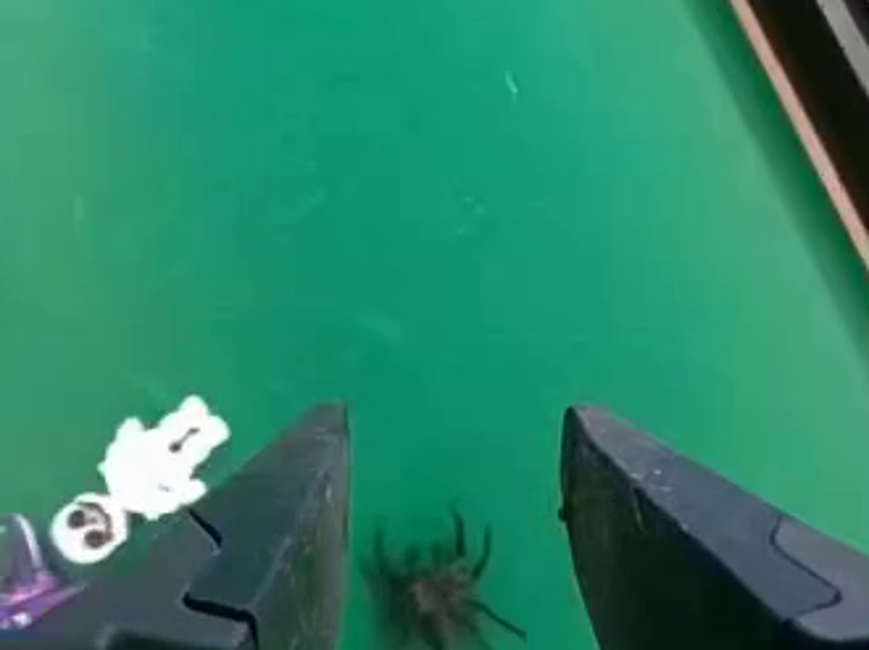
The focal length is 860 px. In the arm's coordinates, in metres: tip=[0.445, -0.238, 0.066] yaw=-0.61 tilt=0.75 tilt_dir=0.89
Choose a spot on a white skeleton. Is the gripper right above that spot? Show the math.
White skeleton: at (161, 464)
Going straight down, the gripper lands at: (425, 525)
Offset right in the image ≈ -0.050 m
Offset up in the image ≈ 0.009 m
Image right, in the arm's axes = (cos(yaw), sin(yaw)) = (cos(-0.61), sin(-0.61)) = (0.820, -0.573)
Image up, in the arm's axes = (-sin(yaw), cos(yaw)) = (0.573, 0.820)
Move = offset right × image right + offset up × image up = -0.050 × (0.820, -0.573) + 0.009 × (0.573, 0.820) = (-0.036, 0.036) m
New position = tip + move = (0.445, -0.238) + (-0.036, 0.036) = (0.409, -0.202) m
Distance to move = √((-0.036)² + 0.036²) = 0.051 m
Lined up (within 0.02 m)? 0.051 ≥ 0.02, so no
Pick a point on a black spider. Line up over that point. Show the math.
Black spider: at (441, 590)
Going straight down, the gripper lands at: (425, 525)
Offset right in the image ≈ 0.004 m
Offset up in the image ≈ -0.012 m
Image right, in the arm's axes = (cos(yaw), sin(yaw)) = (cos(-0.61), sin(-0.61)) = (0.820, -0.573)
Image up, in the arm's axes = (-sin(yaw), cos(yaw)) = (0.573, 0.820)
Move = offset right × image right + offset up × image up = 0.004 × (0.820, -0.573) + (-0.012) × (0.573, 0.820) = (-0.004, -0.012) m
New position = tip + move = (0.445, -0.238) + (-0.004, -0.012) = (0.441, -0.250) m
Distance to move = √((-0.004)² + (-0.012)²) = 0.013 m
Lined up already (within 0.02 m)? 0.013 < 0.02, so yes
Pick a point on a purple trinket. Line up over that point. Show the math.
Purple trinket: at (22, 593)
Going straight down, the gripper lands at: (425, 525)
Offset right in the image ≈ -0.074 m
Offset up in the image ≈ -0.014 m
Image right, in the arm's axes = (cos(yaw), sin(yaw)) = (cos(-0.61), sin(-0.61)) = (0.820, -0.573)
Image up, in the arm's axes = (-sin(yaw), cos(yaw)) = (0.573, 0.820)
Move = offset right × image right + offset up × image up = -0.074 × (0.820, -0.573) + (-0.014) × (0.573, 0.820) = (-0.069, 0.031) m
New position = tip + move = (0.445, -0.238) + (-0.069, 0.031) = (0.376, -0.207) m
Distance to move = √((-0.069)² + 0.031²) = 0.076 m
Lined up already (within 0.02 m)? 0.076 ≥ 0.02, so no
